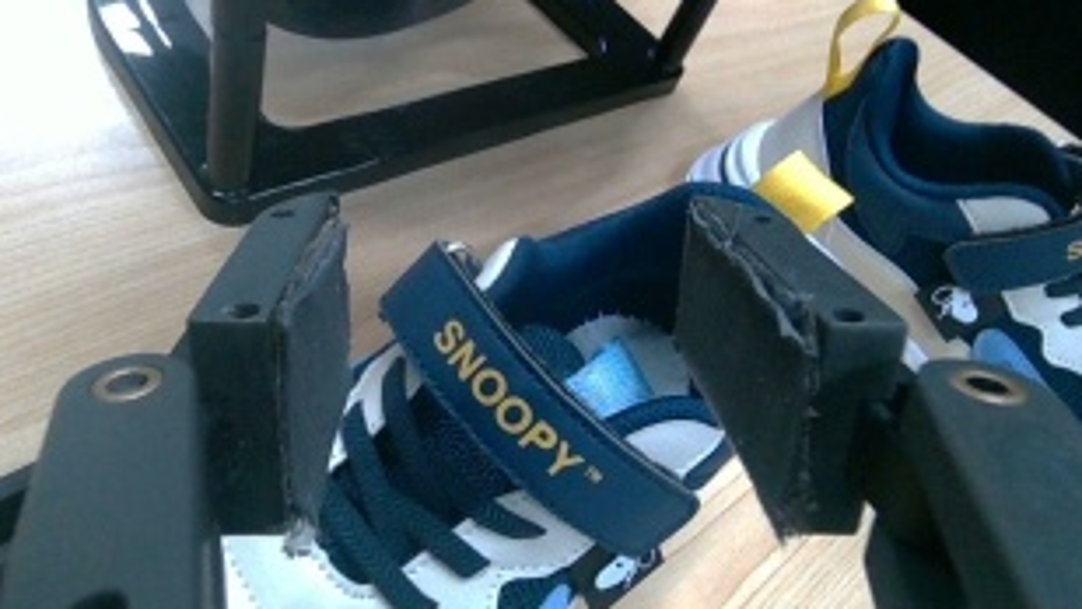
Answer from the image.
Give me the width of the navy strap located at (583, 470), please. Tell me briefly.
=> Best guess: 0.8 inches.
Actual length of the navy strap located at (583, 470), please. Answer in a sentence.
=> That's around 3.2 inches.
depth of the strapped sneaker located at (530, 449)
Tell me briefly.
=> About 6.0 inches.
